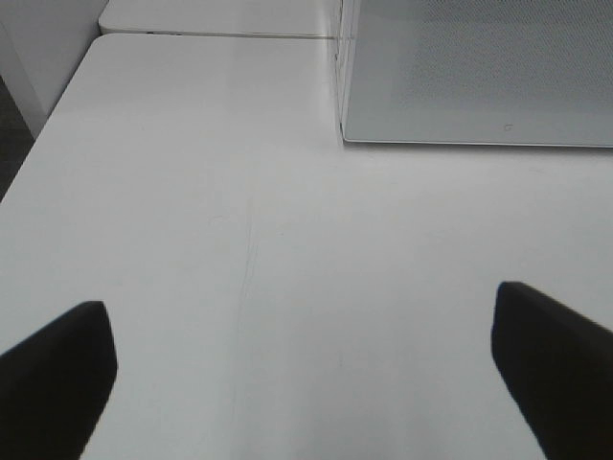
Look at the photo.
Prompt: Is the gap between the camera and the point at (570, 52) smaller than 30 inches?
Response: yep

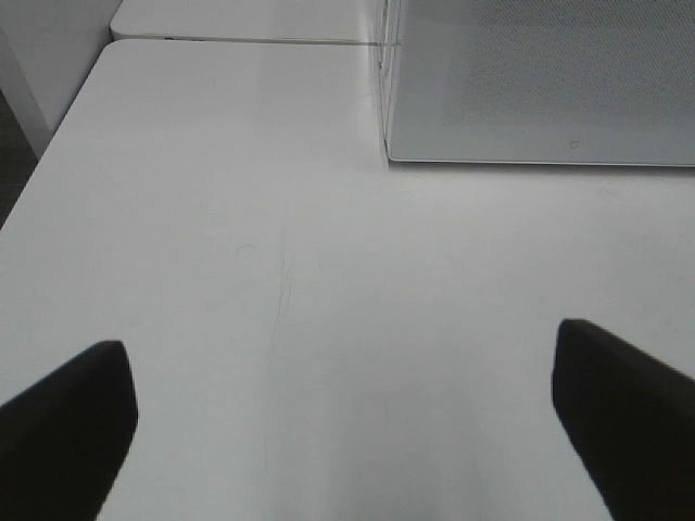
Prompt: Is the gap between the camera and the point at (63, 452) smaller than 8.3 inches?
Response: yep

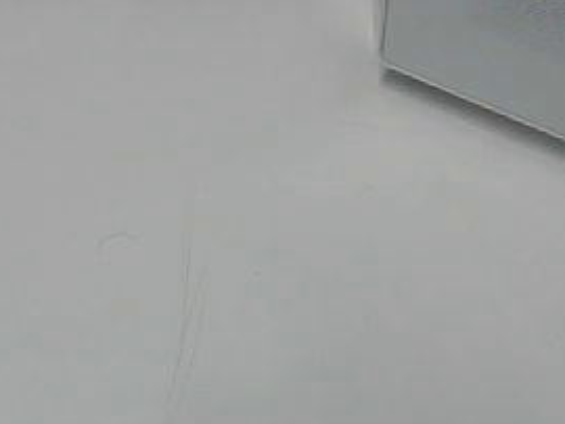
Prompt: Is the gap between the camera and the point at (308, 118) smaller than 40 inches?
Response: yep

